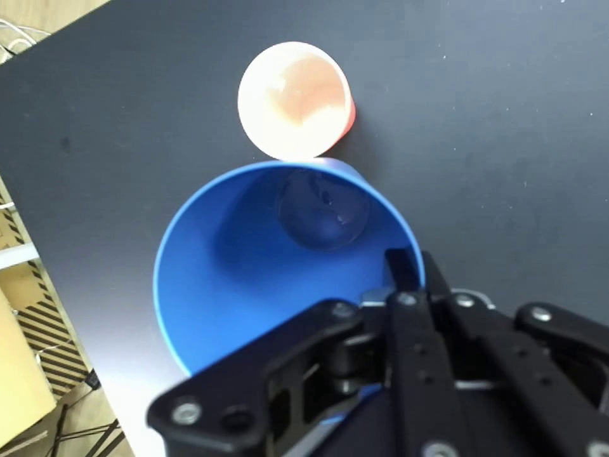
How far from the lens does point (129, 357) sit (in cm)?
65.2

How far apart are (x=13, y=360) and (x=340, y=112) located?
4.198 feet

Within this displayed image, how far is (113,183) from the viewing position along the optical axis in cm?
60.3

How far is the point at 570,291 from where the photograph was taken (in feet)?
1.641

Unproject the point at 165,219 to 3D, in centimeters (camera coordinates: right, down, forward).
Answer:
(-17.5, -1.2, 59.9)

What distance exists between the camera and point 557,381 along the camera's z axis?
0.087 m

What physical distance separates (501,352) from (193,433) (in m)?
0.063

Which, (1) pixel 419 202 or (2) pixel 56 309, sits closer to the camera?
(1) pixel 419 202

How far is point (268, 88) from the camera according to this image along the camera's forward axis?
0.427 m

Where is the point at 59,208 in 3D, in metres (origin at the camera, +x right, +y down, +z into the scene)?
(-0.321, -0.026, 0.629)

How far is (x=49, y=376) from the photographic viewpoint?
1.445 metres

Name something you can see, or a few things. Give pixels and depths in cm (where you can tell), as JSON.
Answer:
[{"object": "white cup", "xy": [280, 96], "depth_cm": 46.4}, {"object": "orange cup", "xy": [347, 121]}]

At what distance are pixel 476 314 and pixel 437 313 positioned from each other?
13 mm

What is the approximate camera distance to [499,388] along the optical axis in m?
0.092

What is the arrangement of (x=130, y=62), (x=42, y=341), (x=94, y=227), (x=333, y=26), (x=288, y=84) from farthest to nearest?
(x=42, y=341), (x=94, y=227), (x=130, y=62), (x=333, y=26), (x=288, y=84)

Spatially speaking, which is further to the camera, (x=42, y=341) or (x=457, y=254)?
(x=42, y=341)

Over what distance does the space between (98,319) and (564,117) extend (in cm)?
62.6

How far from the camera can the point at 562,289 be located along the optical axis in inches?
19.76
